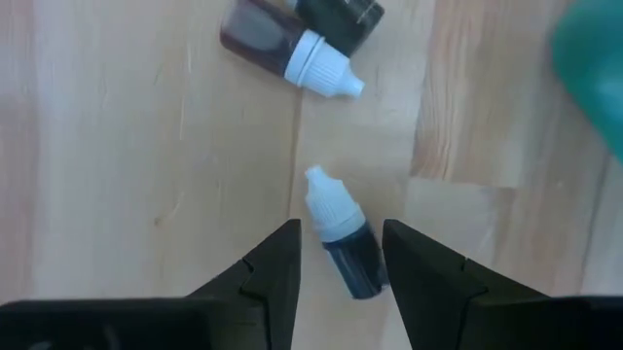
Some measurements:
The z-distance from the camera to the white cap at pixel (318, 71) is 10.1 cm.
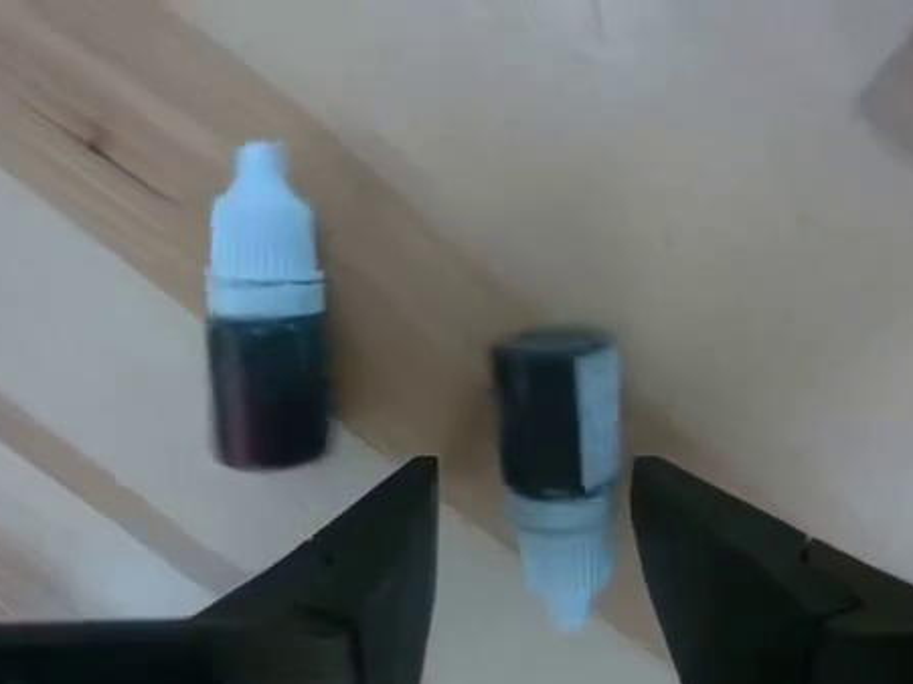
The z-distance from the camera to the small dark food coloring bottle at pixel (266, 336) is 9.8 cm.
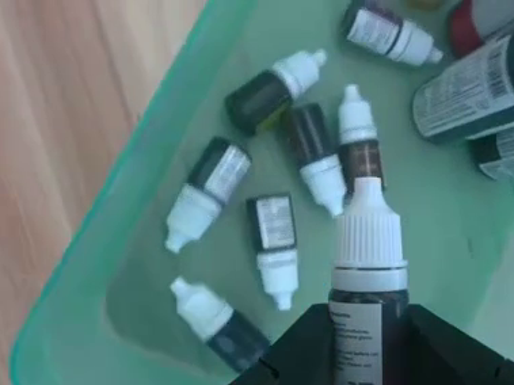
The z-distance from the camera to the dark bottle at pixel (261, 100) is 17.7 cm.
